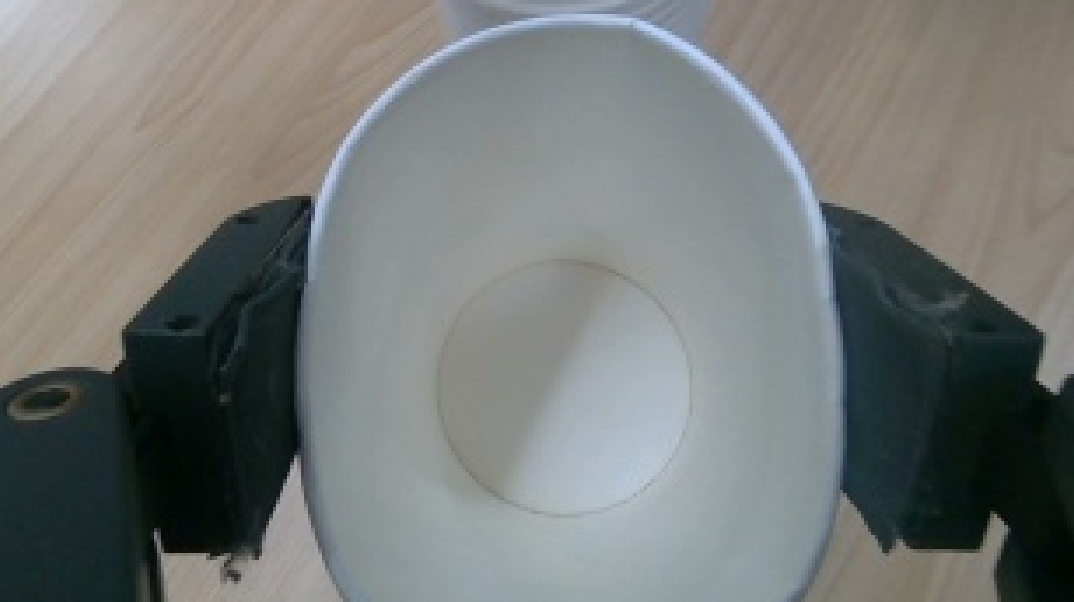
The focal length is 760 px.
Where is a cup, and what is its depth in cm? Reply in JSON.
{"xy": [564, 369], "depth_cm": 13.2}
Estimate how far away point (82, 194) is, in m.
0.280
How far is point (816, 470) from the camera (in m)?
0.087
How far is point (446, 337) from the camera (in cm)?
13.6
